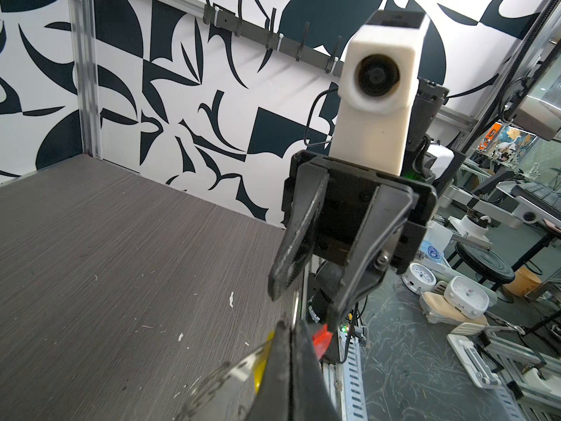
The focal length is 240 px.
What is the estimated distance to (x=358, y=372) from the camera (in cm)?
45.6

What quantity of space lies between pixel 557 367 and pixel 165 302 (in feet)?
3.205

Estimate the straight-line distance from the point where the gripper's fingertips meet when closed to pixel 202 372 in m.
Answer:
0.366

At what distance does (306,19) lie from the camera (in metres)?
0.534

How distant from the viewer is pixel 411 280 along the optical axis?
69.0cm

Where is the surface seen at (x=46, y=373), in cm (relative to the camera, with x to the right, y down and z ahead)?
(-30.8, 20.0, 33.2)

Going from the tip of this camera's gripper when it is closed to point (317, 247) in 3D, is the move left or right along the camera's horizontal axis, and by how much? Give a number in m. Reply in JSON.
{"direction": "right", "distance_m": 0.025}

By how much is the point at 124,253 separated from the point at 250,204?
38.3 centimetres

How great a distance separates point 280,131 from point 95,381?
1.962ft

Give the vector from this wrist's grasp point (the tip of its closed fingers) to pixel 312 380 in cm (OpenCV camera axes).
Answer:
(0.6, -0.3, -2.9)

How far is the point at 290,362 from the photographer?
0.077m

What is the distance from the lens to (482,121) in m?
0.546

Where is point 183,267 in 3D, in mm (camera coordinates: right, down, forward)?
(-208, 113, 523)

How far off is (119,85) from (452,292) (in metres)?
1.064

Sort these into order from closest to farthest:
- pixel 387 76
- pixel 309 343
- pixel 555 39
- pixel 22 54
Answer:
pixel 309 343 < pixel 387 76 < pixel 555 39 < pixel 22 54

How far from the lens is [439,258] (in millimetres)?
786

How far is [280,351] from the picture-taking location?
77mm

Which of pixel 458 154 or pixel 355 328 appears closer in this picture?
pixel 458 154

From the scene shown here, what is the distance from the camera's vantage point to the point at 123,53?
63.3 cm

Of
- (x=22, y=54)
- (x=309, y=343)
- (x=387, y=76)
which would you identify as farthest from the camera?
(x=22, y=54)

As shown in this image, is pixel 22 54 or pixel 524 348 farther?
pixel 524 348

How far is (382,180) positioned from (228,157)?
0.642 metres

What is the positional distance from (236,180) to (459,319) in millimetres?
716

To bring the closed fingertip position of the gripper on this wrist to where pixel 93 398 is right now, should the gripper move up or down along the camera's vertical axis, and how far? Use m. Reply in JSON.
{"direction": "down", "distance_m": 0.180}

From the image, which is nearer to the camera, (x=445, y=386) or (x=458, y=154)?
(x=458, y=154)

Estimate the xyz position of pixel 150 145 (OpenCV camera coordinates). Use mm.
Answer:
(-407, -192, 749)

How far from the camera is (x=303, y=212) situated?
0.414 feet
